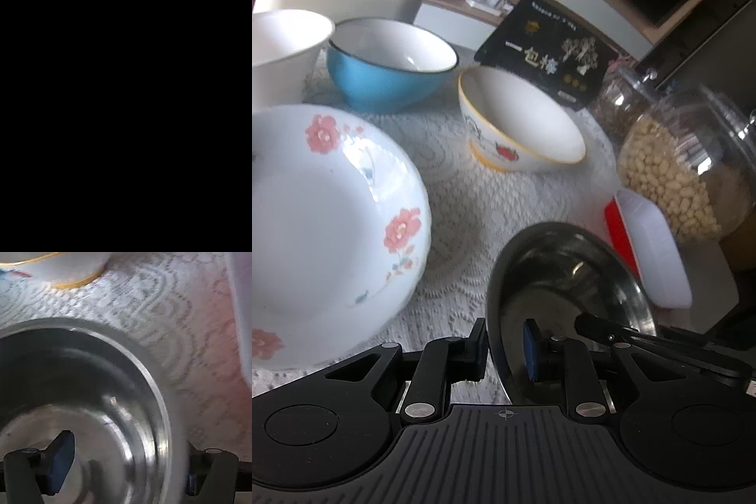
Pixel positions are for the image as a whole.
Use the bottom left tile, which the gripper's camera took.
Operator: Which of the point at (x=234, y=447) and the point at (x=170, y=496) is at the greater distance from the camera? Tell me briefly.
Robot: The point at (x=234, y=447) is the more distant one.
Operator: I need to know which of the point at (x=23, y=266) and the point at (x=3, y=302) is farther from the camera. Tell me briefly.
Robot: Farther: the point at (x=3, y=302)
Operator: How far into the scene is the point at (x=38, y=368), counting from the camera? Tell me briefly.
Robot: Roughly 16.4 cm from the viewpoint.
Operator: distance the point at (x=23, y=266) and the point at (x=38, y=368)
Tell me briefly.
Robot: It comes to 10.0 cm.
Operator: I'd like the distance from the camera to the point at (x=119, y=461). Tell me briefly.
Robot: I'd say 15.2 cm.
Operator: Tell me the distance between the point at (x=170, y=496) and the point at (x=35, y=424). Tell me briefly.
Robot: Close to 10.5 cm.
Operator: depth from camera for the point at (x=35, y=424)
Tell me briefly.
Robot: About 17.1 cm from the camera.
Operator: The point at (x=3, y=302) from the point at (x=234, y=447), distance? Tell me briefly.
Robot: ~27.2 cm
